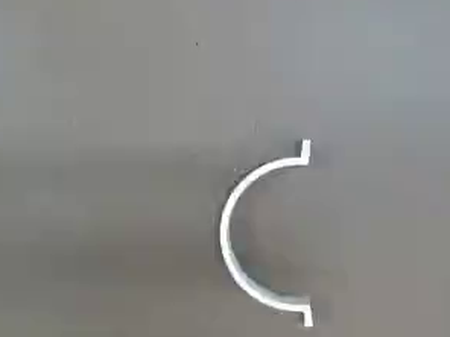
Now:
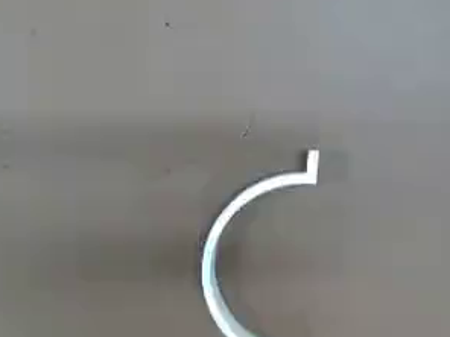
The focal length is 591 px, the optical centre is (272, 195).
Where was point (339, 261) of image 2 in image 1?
[325, 226]
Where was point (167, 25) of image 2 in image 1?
[197, 47]
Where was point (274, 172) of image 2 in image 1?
[275, 157]
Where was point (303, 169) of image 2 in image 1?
[298, 154]
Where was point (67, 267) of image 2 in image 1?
[117, 231]
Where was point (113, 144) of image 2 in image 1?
[154, 137]
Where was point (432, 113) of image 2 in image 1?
[394, 113]
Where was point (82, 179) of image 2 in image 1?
[130, 163]
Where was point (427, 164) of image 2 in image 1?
[391, 152]
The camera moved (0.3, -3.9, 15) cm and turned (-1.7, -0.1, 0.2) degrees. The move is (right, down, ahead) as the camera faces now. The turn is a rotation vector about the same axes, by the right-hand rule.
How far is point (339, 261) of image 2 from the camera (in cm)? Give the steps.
Match in image 1: (325, 226)
Lens distortion: small
Without the rotation = (325, 226) rotated by (1.7, 0.1, -0.2) degrees = (326, 208)
Parallax in y = 208 - 261 = -53 px
Pixels from centre = 208 - 195 = 13 px
Depth = (focal length * move down - pixels from centre * move ahead) / parallax = (591 * (-3.9) - 13 * 15) / (-53) = (-2304.9 - 195) / (-53) = -2499.9 / (-53) = 47.2 cm
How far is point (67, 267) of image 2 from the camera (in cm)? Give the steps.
Match in image 1: (117, 231)
Lens distortion: small
Without the rotation = (117, 231) rotated by (1.7, 0.1, -0.2) degrees = (118, 214)
Parallax in y = 214 - 267 = -53 px
Pixels from centre = 214 - 195 = 19 px
Depth = (focal length * move down - pixels from centre * move ahead) / parallax = (591 * (-3.9) - 19 * 15) / (-53) = (-2304.9 - 285) / (-53) = -2589.9 / (-53) = 48.9 cm
